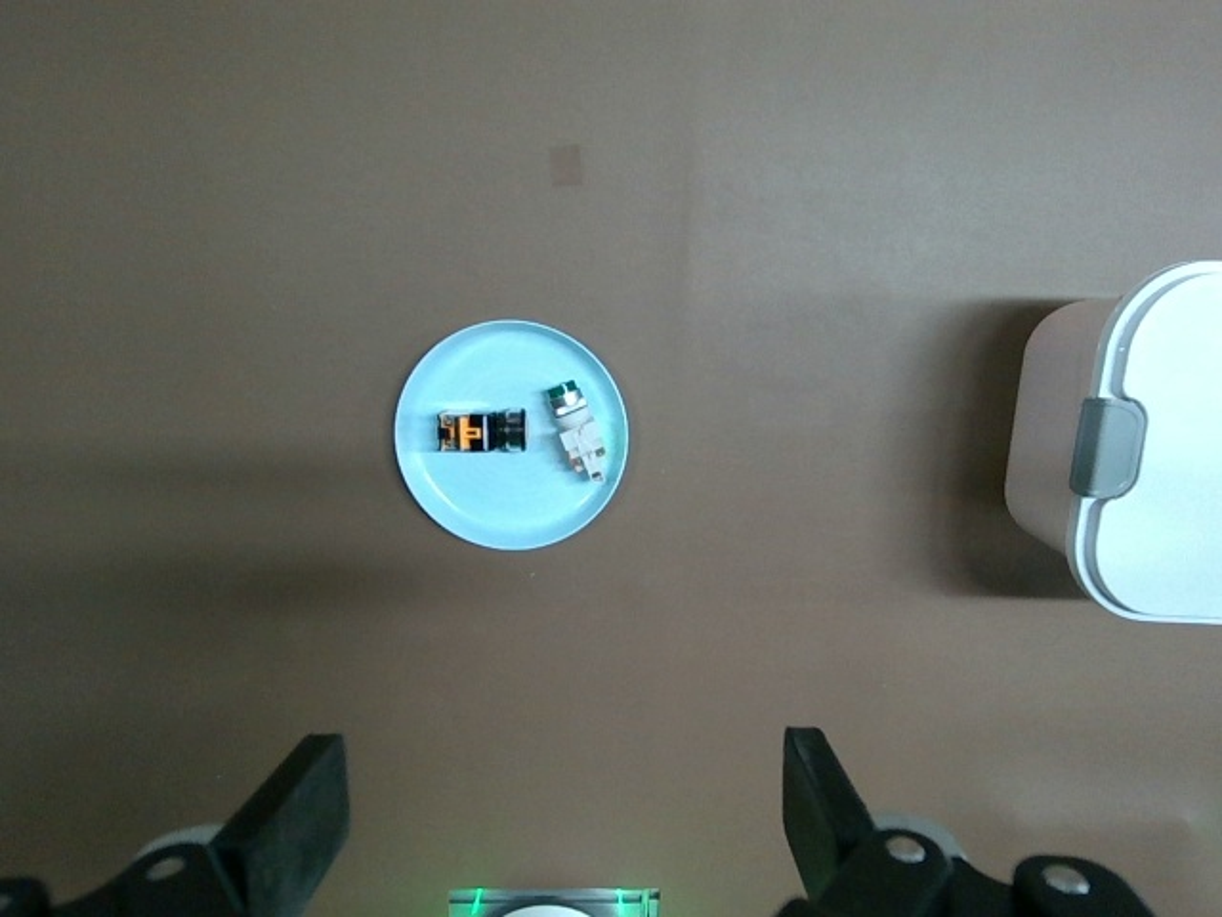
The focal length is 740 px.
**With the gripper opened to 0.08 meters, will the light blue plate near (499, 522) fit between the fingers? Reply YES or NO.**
NO

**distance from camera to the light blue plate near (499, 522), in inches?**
It's about 24.1 inches away.

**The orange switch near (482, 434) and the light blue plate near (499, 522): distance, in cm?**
It comes to 7.7 centimeters.

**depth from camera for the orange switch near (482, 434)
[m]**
It's roughly 0.587 meters from the lens.

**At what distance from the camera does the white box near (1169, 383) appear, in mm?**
It's roughly 464 millimeters from the lens.

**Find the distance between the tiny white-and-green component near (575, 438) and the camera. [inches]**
That's 22.6 inches.

